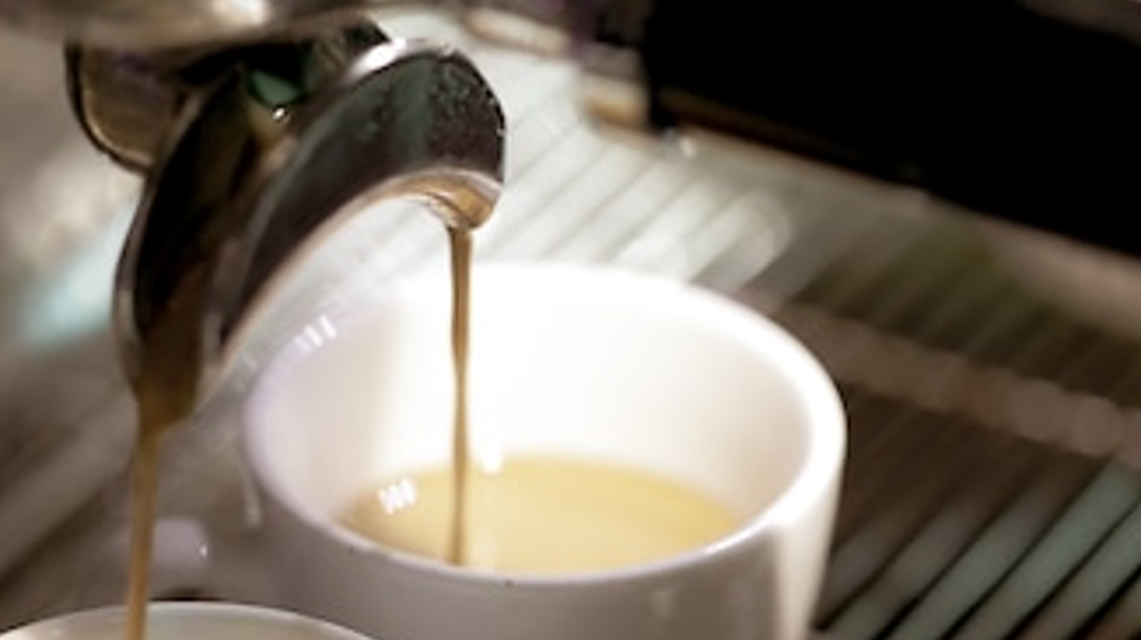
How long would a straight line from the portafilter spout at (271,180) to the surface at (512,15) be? 0.09 m
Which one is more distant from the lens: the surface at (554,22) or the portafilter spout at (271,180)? the surface at (554,22)
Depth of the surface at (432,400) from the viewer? 0.65 m
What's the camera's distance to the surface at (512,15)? 0.57 m
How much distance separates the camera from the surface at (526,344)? 0.66 m
